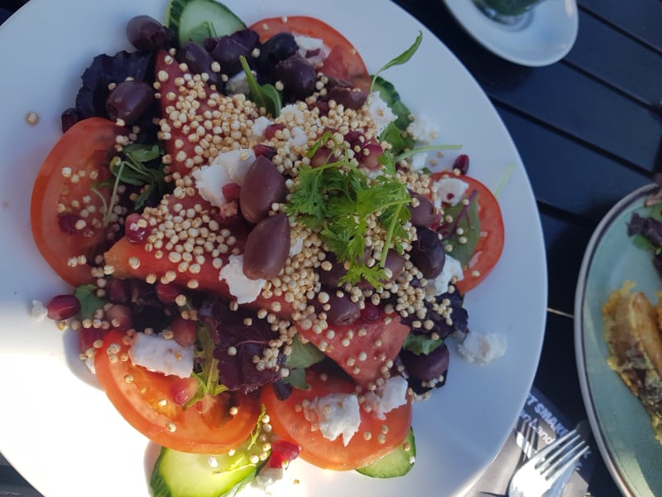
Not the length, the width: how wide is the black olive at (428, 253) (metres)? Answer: About 0.018 m across.
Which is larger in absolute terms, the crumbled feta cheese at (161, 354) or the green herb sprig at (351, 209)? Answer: bigger is the green herb sprig
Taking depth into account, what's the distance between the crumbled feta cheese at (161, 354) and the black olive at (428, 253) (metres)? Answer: I get 0.136 m.
